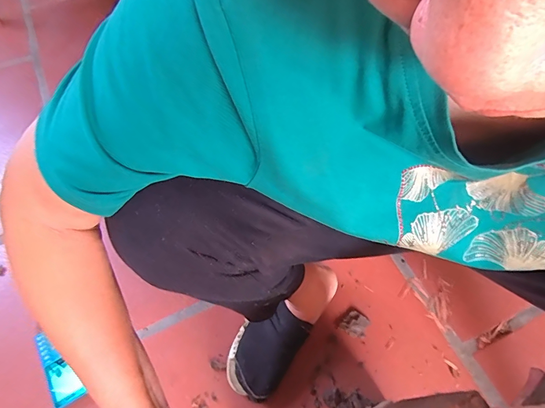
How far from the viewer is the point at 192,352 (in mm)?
595

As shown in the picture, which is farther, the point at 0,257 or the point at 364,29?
the point at 0,257

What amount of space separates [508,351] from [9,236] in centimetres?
68.7

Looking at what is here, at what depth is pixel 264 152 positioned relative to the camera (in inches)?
7.49

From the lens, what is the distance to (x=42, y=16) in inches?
43.11

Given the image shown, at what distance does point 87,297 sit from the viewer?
0.282 metres

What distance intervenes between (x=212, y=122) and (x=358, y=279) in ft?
1.718

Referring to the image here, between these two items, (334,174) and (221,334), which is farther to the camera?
(221,334)

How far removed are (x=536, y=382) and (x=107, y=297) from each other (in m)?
0.344

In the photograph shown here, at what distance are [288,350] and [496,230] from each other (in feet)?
1.184

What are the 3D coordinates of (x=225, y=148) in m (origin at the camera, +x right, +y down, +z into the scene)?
(-0.026, -0.031, 0.205)

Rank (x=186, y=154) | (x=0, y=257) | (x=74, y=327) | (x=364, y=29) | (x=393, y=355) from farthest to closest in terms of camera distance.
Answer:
(x=0, y=257) → (x=393, y=355) → (x=74, y=327) → (x=186, y=154) → (x=364, y=29)

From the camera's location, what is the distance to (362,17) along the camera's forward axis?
6.57 inches

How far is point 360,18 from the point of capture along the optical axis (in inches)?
6.56

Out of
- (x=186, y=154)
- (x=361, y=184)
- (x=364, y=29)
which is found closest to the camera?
(x=364, y=29)

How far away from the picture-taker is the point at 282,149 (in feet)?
0.620

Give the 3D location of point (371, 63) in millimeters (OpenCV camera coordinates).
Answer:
(50, -71, 184)

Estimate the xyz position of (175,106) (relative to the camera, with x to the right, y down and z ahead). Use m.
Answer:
(-0.049, -0.049, 0.184)

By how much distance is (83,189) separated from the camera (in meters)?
0.210

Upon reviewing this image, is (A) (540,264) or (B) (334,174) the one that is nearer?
(B) (334,174)

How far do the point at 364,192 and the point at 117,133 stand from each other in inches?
6.13

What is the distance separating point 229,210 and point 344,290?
451mm

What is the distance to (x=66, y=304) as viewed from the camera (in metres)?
0.272
